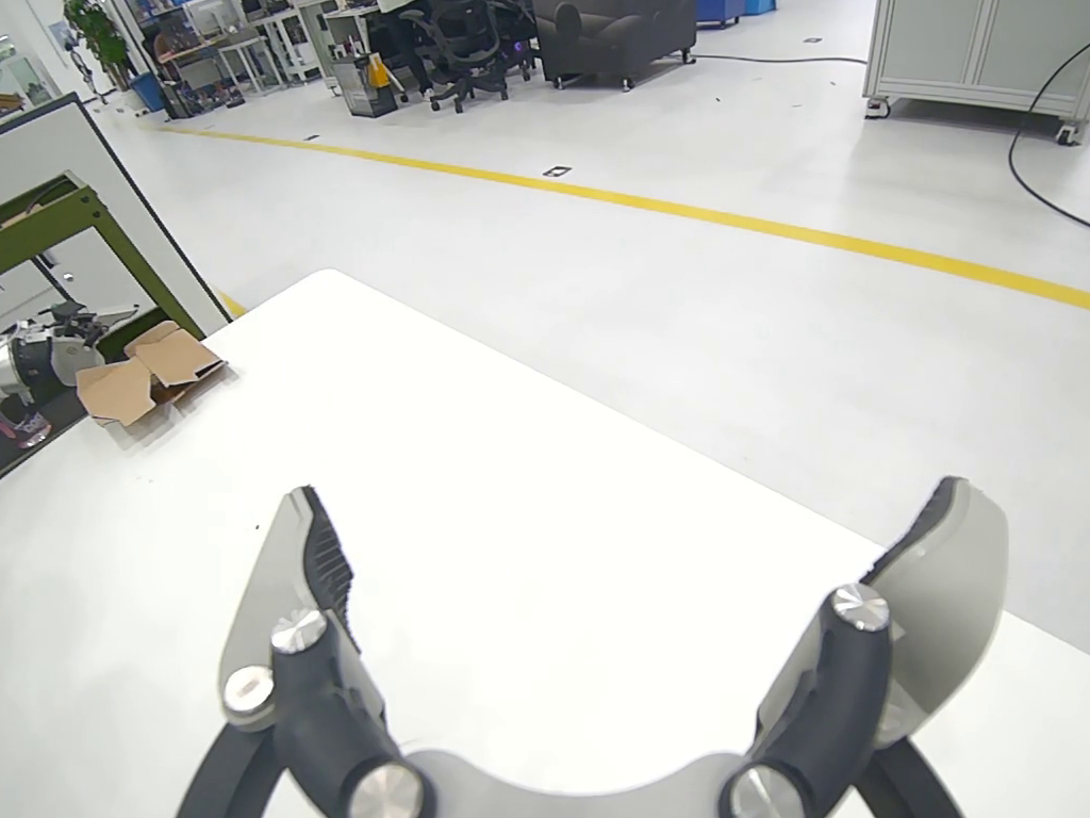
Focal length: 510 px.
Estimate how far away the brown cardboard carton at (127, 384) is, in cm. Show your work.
True size ≈ 13.8 cm
Edge pixels: (87, 409), (198, 342)
Apparent size = √((198 − 87)² + (409 − 342)²) = 130 px
Distance = focal length × true size ÷ apparent size = 510 × 13.8 ÷ 130 = 54.1 cm
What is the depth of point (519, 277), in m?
1.887
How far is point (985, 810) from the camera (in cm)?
24.1
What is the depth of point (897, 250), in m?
1.681
